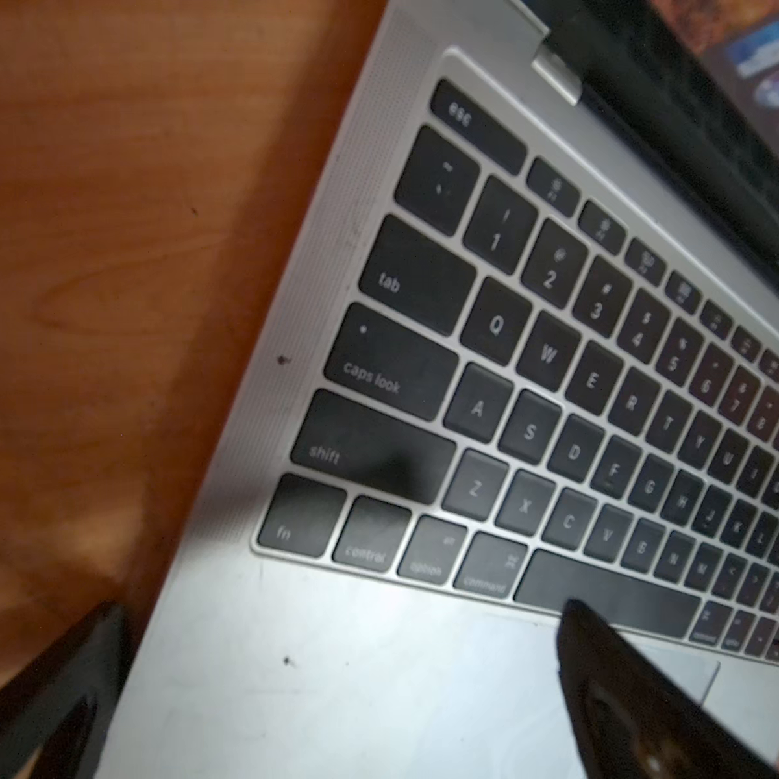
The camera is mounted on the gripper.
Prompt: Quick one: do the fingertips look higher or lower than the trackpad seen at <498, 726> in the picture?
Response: higher

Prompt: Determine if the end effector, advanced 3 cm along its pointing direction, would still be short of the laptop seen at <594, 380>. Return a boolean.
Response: true

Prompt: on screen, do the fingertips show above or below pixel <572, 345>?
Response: below

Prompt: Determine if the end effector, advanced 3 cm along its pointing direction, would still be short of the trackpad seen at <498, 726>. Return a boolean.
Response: false

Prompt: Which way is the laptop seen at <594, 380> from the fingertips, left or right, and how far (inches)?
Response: right 2.9 in

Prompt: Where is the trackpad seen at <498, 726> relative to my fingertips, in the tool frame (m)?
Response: right 0.051 m, down 0.066 m, forward 0.014 m

